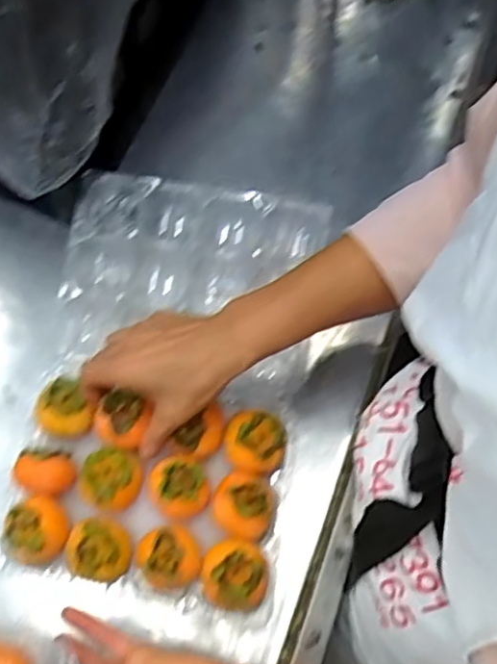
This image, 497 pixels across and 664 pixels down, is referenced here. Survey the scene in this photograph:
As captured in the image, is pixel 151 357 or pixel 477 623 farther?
pixel 151 357

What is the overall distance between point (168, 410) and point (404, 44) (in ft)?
1.60

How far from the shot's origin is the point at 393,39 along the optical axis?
28.08 inches

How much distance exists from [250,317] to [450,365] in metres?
0.16

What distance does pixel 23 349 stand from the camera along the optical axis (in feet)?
1.81

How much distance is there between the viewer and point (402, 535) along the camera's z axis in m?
0.38

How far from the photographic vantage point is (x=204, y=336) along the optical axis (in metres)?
0.44

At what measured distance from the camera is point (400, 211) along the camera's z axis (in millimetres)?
441

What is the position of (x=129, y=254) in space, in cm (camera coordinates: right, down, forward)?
(-10.8, -6.7, 55.5)

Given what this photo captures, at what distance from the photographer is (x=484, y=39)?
0.70 m

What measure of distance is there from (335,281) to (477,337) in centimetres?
14.9

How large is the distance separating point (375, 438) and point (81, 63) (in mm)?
323

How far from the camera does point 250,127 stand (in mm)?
665

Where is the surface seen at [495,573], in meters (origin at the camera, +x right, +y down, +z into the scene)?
(0.106, 0.106, 0.283)

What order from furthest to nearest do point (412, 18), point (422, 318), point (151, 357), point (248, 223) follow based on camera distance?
point (412, 18)
point (248, 223)
point (151, 357)
point (422, 318)

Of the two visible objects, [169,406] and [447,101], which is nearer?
[169,406]

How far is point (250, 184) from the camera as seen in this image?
626 mm

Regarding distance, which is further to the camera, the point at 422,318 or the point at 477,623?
the point at 422,318

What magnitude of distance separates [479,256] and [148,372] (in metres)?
0.23

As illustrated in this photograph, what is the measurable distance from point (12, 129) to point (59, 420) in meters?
0.22

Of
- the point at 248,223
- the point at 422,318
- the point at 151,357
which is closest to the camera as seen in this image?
the point at 422,318

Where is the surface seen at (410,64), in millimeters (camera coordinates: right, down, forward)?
(160, -271, 701)

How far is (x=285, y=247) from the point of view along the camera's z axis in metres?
0.56
